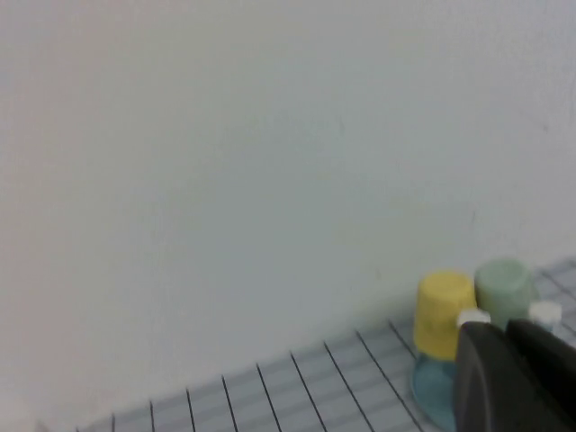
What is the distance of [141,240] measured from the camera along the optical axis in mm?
649

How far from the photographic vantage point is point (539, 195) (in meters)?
0.782

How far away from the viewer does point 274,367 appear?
0.797 metres

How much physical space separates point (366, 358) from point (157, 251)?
332 millimetres

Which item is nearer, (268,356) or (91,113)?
(91,113)

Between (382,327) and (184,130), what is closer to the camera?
(184,130)

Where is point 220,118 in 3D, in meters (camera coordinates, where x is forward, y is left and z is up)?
(0.603, 0.078, 0.114)

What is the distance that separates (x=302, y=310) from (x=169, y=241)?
0.222 metres

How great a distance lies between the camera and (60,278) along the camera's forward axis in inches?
25.33

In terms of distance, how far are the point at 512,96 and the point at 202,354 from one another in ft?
1.741

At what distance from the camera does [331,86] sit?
62.5cm

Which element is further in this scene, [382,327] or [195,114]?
[382,327]

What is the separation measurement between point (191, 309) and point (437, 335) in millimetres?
312

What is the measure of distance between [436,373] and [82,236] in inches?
18.68

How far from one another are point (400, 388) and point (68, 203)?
466 mm

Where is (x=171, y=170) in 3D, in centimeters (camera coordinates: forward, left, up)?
(61.5, 13.4, 5.8)

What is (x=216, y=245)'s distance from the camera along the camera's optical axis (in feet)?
2.231

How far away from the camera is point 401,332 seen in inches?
31.95

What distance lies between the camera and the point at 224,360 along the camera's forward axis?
77.4cm

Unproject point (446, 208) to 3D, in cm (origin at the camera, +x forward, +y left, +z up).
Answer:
(74.7, -21.2, 1.8)

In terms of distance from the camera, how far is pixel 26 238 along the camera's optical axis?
1.998 ft
